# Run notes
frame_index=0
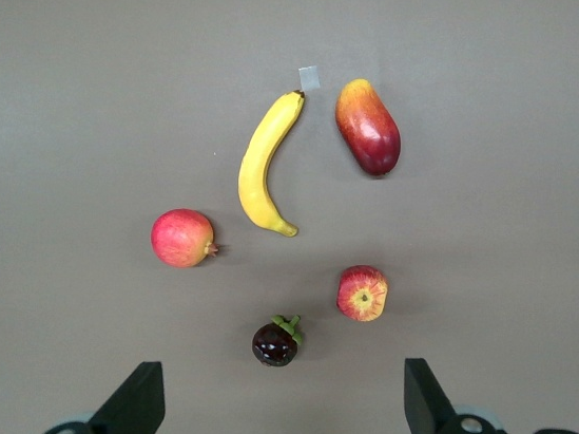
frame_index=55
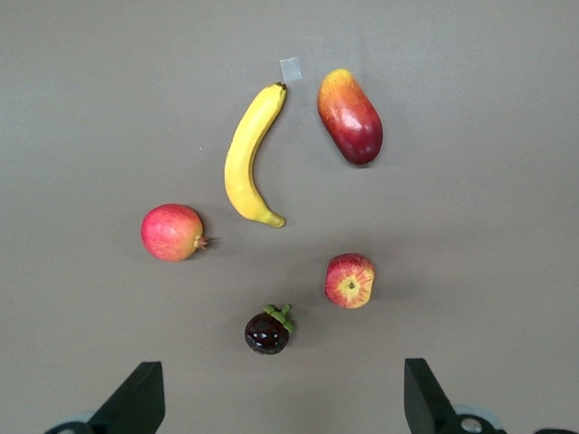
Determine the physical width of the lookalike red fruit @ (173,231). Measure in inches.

3.1

